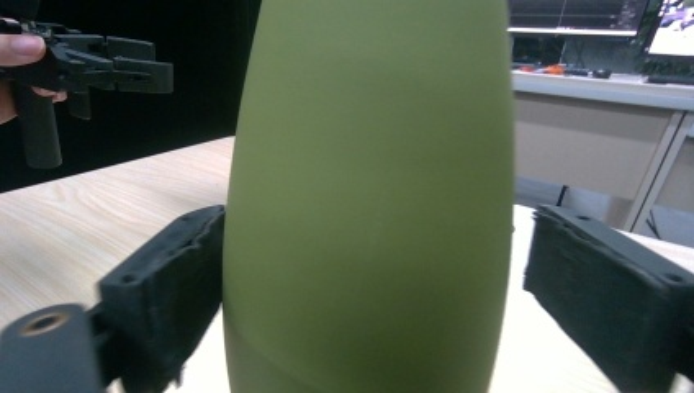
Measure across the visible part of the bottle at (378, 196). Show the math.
True size ≈ 4.8 cm
Edge pixels: (228, 196), (513, 196)
Size in the image = 513 − 228 = 285 px
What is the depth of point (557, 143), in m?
1.42
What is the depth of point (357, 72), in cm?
5.3
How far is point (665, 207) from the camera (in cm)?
132.7
